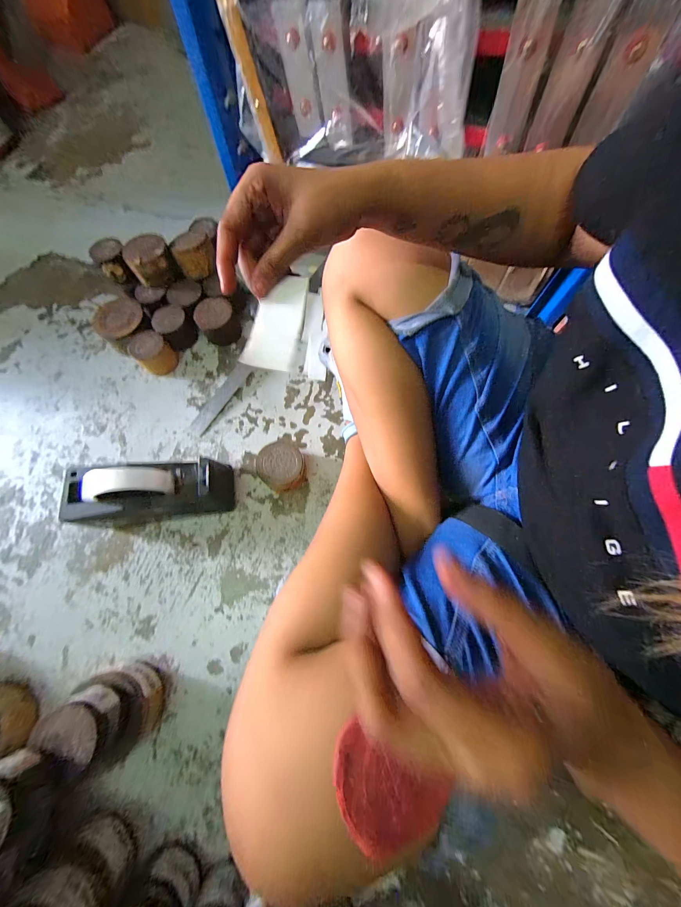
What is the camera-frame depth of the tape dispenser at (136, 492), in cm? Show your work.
Edges: (61, 499), (235, 487)
Real span parallel to the image plane ≈ 24.8 cm
Span in pixels = √((235 - 61)² + (499 - 487)²) = 174 px
Focal length ≈ 310 px
Distance from the camera = focal length × real span / span in pixels = 310 × 24.8 / 174 = 44.2 cm
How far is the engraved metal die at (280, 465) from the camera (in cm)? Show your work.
Edges: (280, 439), (280, 493)
Real span parallel to the image plane ≈ 8.5 cm
Span in pixels = 493 - 439 = 54 px
Distance from the camera = focal length × real span / span in pixels = 310 × 8.5 / 54 = 48.8 cm
